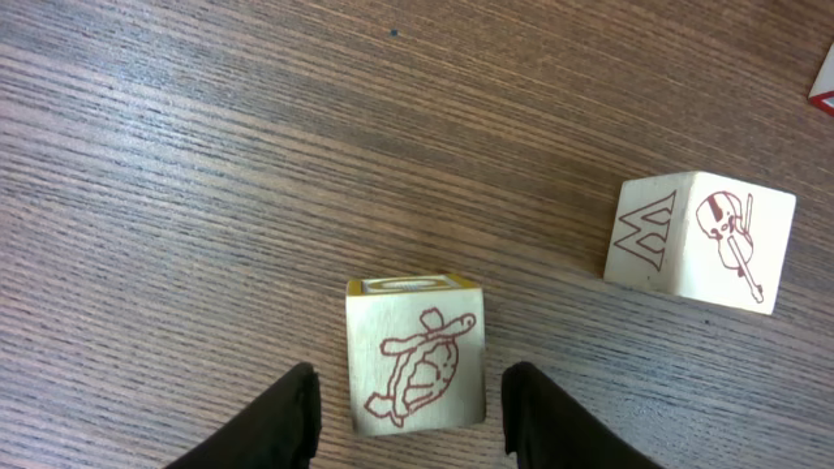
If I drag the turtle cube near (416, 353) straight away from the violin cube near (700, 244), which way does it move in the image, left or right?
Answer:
left
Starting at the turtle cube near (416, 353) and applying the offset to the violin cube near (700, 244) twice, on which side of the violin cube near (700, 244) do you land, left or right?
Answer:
right
